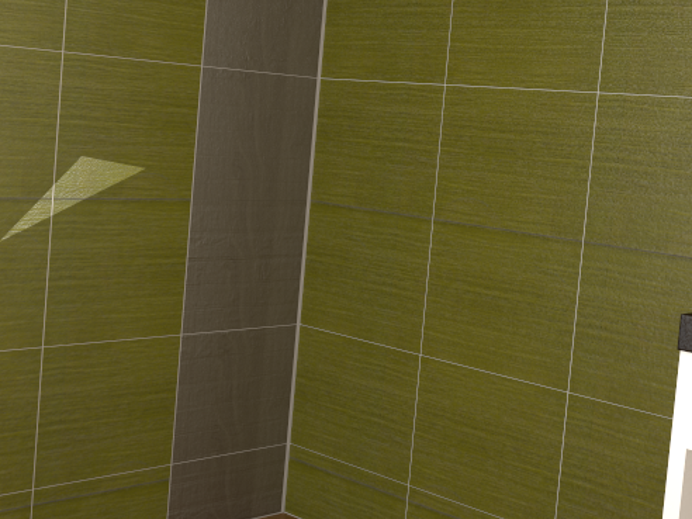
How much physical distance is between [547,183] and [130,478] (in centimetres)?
153

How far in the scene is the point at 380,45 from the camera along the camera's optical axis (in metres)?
4.01

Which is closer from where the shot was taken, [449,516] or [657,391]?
[657,391]

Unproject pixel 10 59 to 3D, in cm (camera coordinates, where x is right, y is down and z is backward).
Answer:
(-90, -54, -327)

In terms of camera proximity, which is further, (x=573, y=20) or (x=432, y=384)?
(x=432, y=384)

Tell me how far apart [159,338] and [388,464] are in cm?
84

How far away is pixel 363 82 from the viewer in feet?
13.3

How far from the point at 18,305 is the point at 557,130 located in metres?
1.59

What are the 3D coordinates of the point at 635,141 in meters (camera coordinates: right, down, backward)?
(0.77, -0.32, -3.44)

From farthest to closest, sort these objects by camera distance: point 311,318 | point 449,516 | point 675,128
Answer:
point 311,318
point 449,516
point 675,128

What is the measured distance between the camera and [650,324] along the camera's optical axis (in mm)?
3427

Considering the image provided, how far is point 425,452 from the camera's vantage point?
12.9 feet

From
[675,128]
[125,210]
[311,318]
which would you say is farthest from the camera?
[311,318]

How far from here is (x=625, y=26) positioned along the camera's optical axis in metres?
3.44

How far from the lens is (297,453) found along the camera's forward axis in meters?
4.31

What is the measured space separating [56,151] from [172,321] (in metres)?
0.70

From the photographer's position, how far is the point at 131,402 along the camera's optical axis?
3773 mm

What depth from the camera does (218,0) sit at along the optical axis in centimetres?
380

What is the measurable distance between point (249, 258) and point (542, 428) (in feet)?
3.51

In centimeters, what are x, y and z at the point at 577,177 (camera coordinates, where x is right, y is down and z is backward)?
(64, -23, -355)

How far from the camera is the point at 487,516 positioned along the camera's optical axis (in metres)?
3.80

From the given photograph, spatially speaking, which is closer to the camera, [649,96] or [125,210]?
[649,96]

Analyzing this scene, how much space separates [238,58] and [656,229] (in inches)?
53.9
